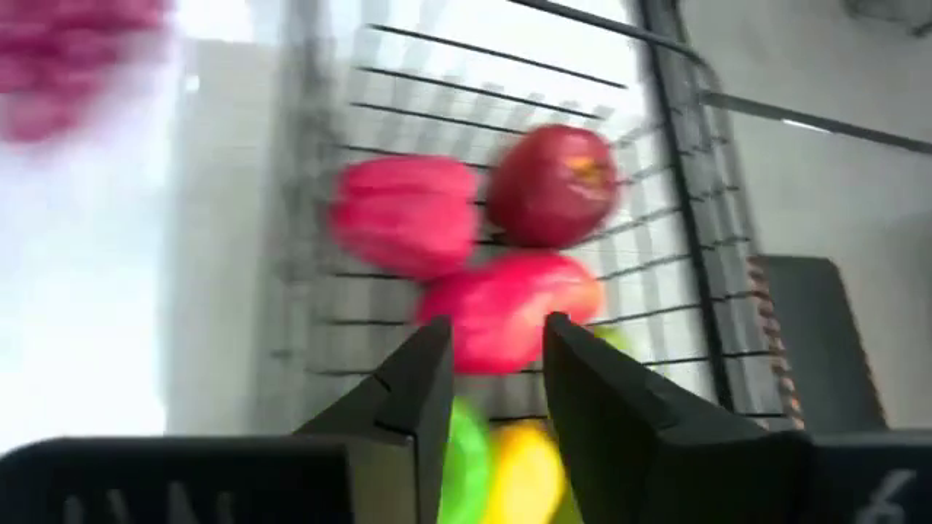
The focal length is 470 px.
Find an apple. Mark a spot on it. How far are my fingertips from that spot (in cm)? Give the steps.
Where the fingertips would meet: pixel (509, 342), depth ~ 10.9 cm
Apple: pixel (554, 181), depth ~ 25.4 cm
Ahead = object depth - fingertip depth = 25.4 - 10.9 = 14.5 cm
Right of the fingertips ~ 3.8 cm
Down from the fingertips ~ -6.2 cm
Total distance = sqrt(ahead**2 + right**2 + down**2) = sqrt(14.5**2 + 3.8**2 + (-6.2)**2) = 16.2 cm
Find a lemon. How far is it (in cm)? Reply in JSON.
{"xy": [523, 476], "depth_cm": 23.4}
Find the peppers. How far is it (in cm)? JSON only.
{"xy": [404, 213], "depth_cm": 23.9}
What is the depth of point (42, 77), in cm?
23.4
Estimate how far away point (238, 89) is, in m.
0.29
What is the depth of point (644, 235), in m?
0.38
